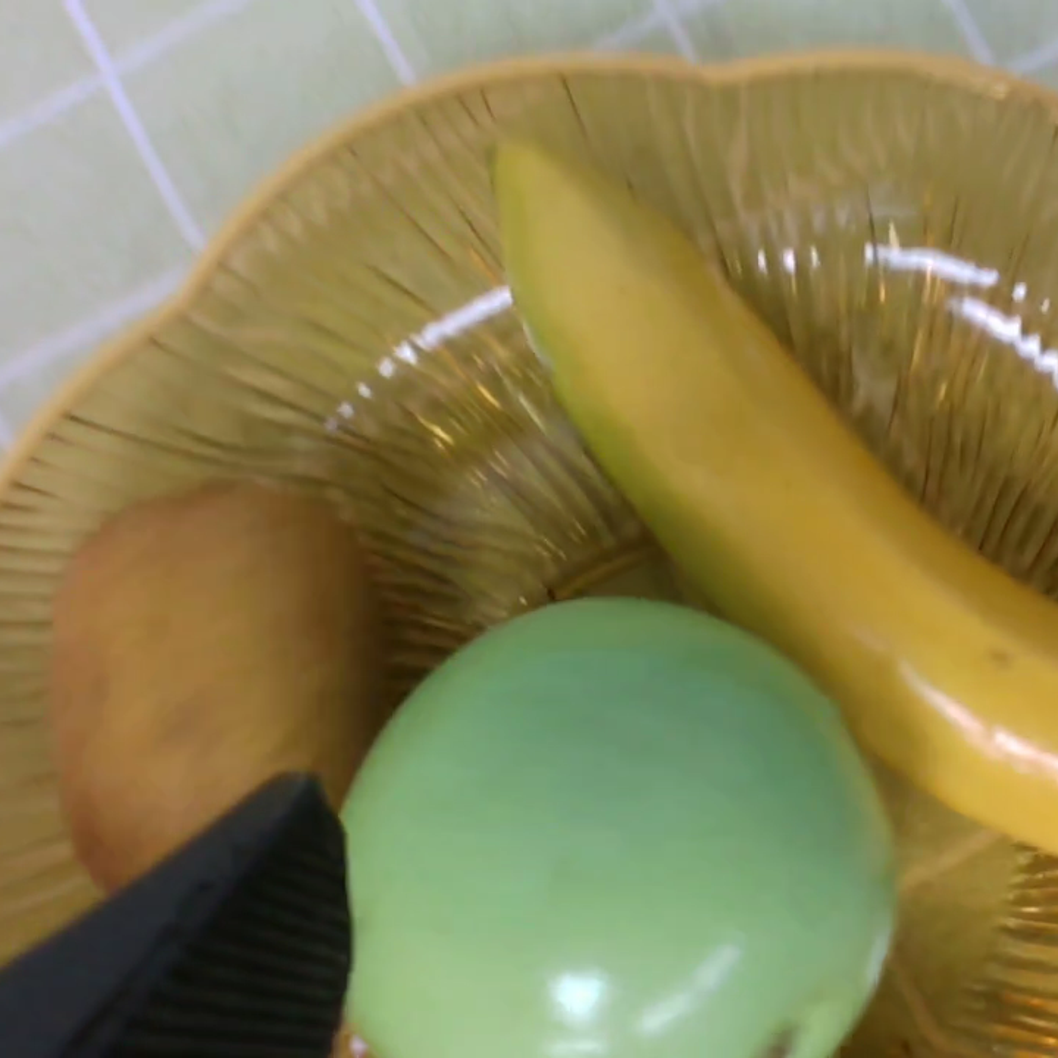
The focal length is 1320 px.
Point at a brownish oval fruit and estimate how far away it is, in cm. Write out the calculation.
Location: (197, 648)
Edge pixels: (48, 720), (379, 624)
Span in the image = sqrt((379 - 48)^2 + (720 - 624)^2) = 345 px
Real span: about 5.2 cm
Depth = focal length * real span / span in the image = 1320 * 5.2 / 345 = 19.9 cm
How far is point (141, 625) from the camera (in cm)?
19.4
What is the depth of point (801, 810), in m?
0.17
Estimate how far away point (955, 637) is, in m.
0.20
